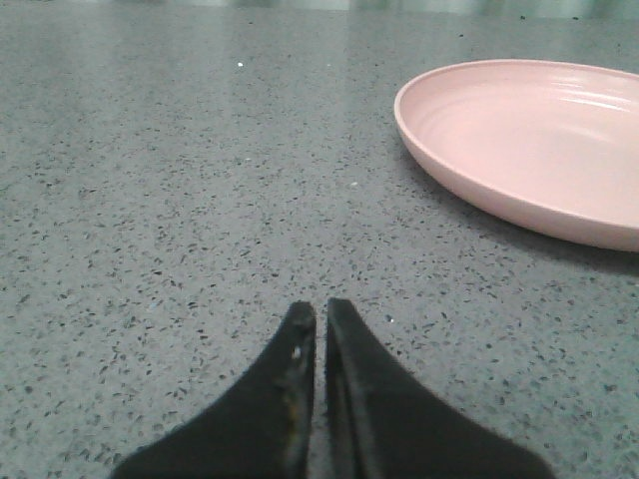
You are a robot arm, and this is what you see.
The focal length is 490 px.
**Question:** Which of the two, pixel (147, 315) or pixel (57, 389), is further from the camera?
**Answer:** Pixel (147, 315).

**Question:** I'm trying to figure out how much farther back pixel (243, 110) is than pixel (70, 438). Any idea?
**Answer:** 19.7 cm.

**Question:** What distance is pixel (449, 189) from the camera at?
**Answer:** 24.2 cm.

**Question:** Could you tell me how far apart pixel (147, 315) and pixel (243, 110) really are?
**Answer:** 19.2 cm.

